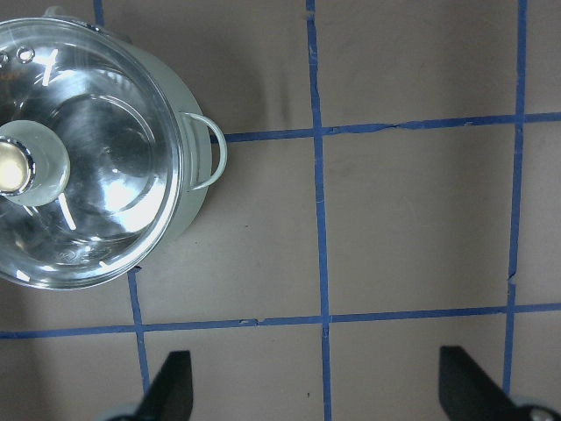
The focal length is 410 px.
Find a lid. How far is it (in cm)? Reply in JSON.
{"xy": [82, 101], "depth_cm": 41.7}
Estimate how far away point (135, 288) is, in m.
0.522
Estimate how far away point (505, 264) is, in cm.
50.9
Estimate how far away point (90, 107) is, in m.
0.421
